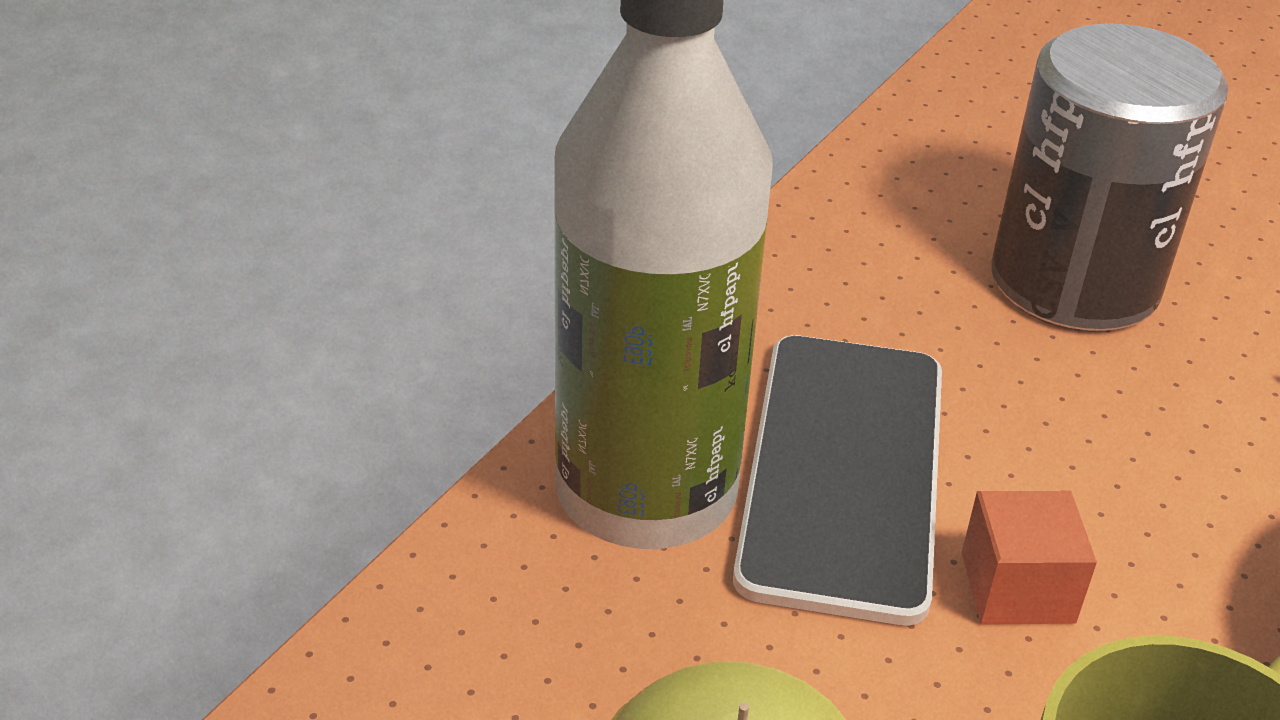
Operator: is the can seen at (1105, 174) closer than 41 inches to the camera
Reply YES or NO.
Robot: YES
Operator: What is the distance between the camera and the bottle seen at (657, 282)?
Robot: 18.4 inches
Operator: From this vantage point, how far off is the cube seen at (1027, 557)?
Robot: 19.8 inches
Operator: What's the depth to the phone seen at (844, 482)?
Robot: 22.1 inches
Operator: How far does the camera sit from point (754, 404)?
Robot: 23.8 inches
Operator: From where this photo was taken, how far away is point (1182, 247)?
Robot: 27.5 inches
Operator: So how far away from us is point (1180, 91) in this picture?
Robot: 23.1 inches
